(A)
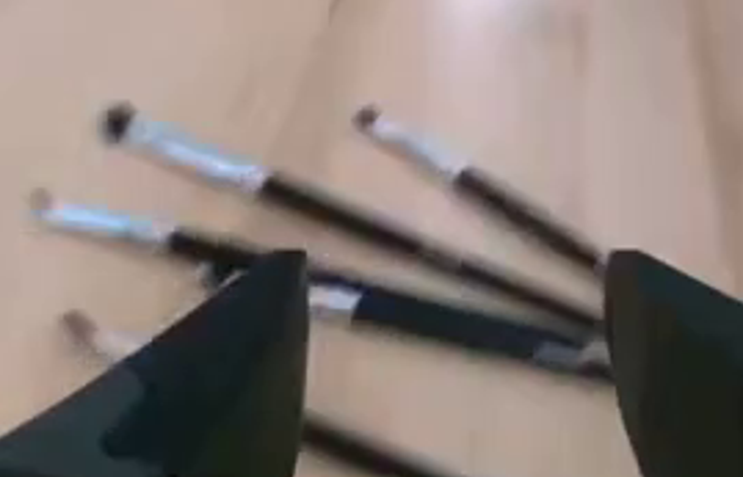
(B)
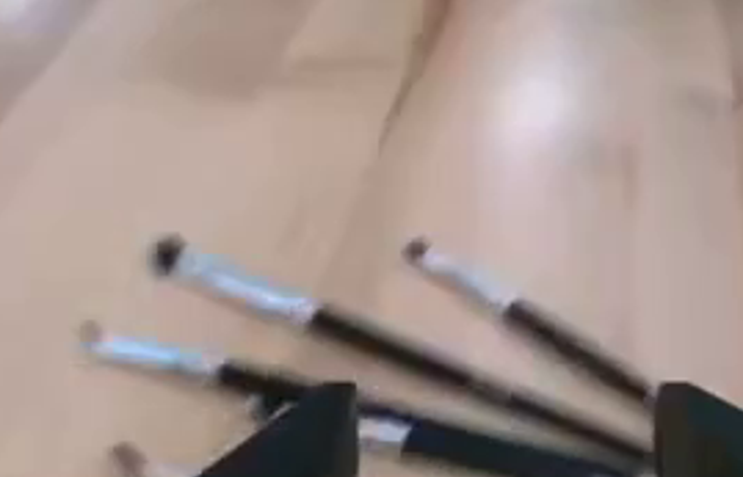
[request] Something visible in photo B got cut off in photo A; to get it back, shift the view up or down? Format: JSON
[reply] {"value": "up"}
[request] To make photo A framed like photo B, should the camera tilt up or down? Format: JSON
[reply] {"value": "up"}
